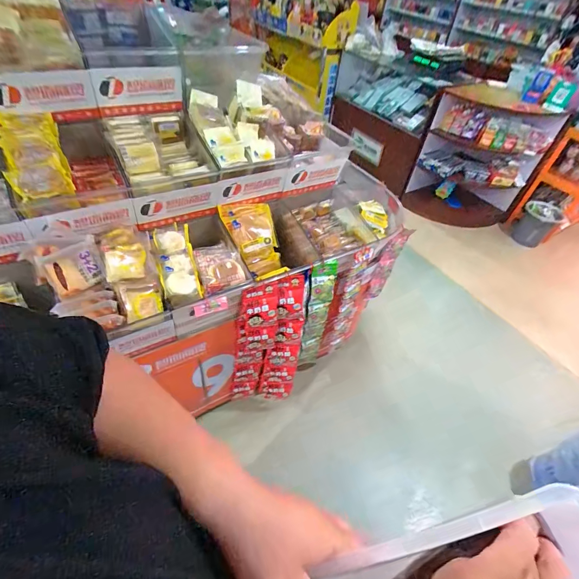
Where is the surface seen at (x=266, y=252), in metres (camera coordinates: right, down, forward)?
(-0.077, -0.122, 1.121)

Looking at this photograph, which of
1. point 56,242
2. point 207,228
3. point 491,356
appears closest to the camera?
point 56,242

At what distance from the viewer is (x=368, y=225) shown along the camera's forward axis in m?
1.322

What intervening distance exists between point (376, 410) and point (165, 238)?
1.690m

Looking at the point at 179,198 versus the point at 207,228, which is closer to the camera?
the point at 179,198

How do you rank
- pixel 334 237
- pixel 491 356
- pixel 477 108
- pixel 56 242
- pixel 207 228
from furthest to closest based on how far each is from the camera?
1. pixel 477 108
2. pixel 491 356
3. pixel 334 237
4. pixel 207 228
5. pixel 56 242

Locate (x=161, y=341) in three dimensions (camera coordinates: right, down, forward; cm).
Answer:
(-36.7, 15.0, 96.0)

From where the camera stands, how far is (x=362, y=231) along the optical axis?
4.257ft

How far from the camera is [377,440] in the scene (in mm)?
1993

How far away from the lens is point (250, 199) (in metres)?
1.102

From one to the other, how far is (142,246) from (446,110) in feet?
8.173

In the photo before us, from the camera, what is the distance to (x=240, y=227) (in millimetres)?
1062

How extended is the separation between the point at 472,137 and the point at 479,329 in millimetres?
1413

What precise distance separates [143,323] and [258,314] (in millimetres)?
333

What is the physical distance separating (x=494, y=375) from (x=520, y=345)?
9.17 inches

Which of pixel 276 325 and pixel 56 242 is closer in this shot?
pixel 56 242

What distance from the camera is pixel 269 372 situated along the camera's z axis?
1.311 metres

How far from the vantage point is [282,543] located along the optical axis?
25.9 centimetres

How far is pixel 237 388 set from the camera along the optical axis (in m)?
1.366

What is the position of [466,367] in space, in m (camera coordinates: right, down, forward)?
(1.087, 0.481, 2.058)

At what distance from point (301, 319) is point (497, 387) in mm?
1533

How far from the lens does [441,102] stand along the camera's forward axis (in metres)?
2.411

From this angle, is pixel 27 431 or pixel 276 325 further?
pixel 276 325
